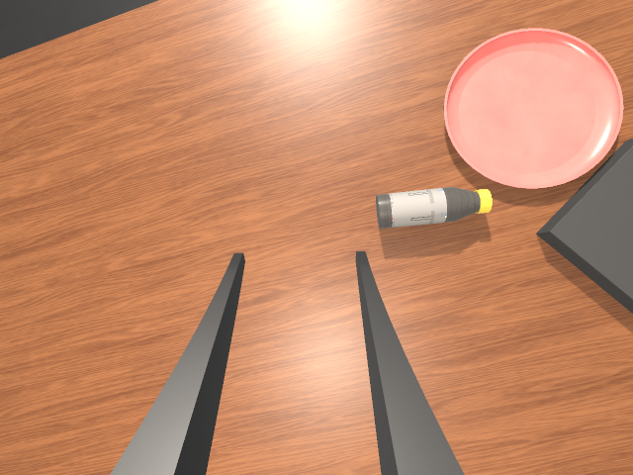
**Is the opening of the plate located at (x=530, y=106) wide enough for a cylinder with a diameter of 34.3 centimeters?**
No

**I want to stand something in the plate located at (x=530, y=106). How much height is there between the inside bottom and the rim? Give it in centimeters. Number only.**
1.3

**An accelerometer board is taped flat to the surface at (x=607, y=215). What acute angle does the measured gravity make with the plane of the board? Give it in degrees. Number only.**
90

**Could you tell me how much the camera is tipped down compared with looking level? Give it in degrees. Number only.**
81

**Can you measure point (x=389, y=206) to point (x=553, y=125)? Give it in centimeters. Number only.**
24.6

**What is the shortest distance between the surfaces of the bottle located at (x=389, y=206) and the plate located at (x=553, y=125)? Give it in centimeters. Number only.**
1.7

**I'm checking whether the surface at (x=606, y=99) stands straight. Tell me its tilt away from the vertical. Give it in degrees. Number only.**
63

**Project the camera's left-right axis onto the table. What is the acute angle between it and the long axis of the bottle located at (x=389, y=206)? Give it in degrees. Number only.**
5

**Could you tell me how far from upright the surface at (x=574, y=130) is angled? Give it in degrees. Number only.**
90

